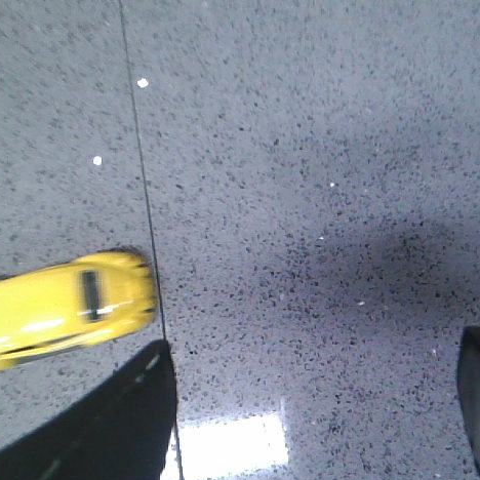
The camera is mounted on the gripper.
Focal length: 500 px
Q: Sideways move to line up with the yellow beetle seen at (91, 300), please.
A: 0.115 meters to the left.
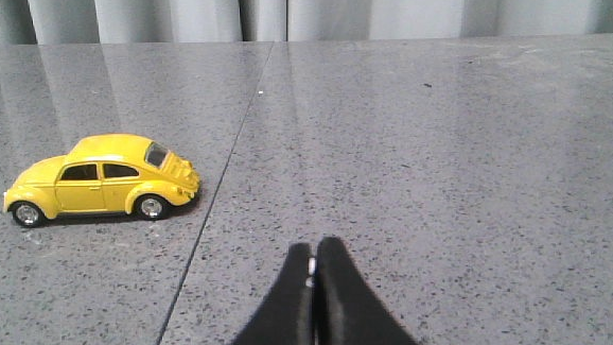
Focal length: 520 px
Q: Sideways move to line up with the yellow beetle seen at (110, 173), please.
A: 0.116 meters to the left.
